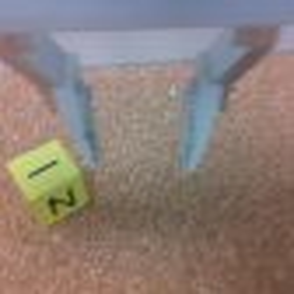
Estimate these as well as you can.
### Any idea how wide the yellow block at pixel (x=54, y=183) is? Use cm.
3.4 centimeters

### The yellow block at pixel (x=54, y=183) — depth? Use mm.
218 millimeters

